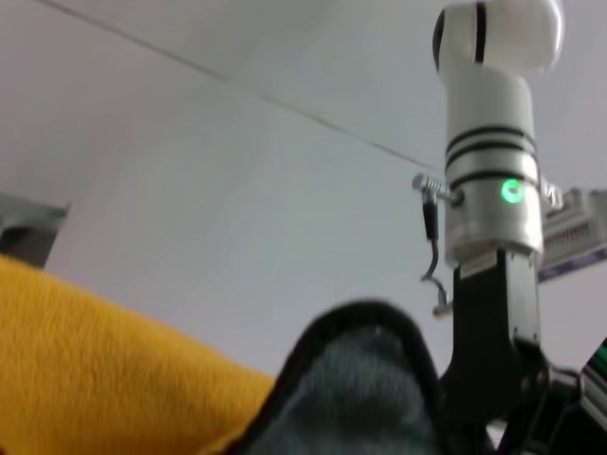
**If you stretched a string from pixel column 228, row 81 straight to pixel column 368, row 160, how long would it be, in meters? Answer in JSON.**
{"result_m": 0.180}

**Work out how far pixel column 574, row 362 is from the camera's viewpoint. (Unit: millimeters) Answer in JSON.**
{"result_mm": 890}

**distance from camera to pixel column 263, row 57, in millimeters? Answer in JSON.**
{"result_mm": 575}

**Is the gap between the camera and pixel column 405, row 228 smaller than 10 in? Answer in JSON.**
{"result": false}

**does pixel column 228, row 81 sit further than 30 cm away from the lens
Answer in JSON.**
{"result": true}

